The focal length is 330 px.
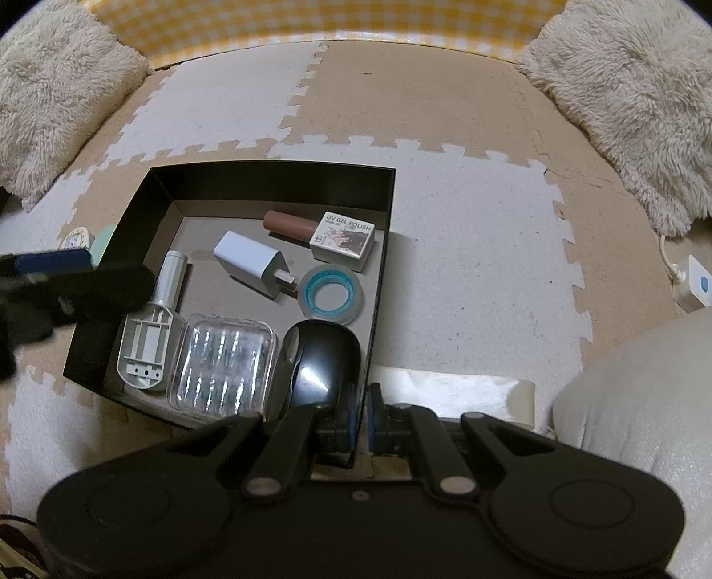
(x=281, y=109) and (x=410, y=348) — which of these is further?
(x=281, y=109)

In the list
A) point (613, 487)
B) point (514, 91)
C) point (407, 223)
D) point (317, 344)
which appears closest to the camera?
point (613, 487)

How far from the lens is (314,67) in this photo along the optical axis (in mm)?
371

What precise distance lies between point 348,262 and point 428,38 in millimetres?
448

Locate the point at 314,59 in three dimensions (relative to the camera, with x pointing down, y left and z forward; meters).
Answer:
(-0.365, 0.072, 0.381)

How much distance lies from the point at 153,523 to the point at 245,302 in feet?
0.684

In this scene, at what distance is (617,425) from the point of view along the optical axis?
0.133 meters

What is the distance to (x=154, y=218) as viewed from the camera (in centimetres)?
22.8

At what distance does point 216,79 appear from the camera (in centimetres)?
37.8

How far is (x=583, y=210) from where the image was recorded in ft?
0.893

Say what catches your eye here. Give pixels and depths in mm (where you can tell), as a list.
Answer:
- clear plastic case (223, 365)
- cream pouf (645, 401)
- white power strip (694, 285)
- UV gel polish bottle (329, 238): 229 mm
- white charger (254, 265): 206 mm
- tape roll (330, 295): 234 mm

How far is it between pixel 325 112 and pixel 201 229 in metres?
0.190

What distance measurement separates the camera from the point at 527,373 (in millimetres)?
215

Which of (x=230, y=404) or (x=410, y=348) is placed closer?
(x=230, y=404)

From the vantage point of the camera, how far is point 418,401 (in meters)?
0.204

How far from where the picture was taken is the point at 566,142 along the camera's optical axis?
1.028 feet

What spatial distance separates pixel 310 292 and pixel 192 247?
0.120m

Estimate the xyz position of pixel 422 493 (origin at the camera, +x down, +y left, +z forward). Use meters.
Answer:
(0.034, -0.011, 0.054)
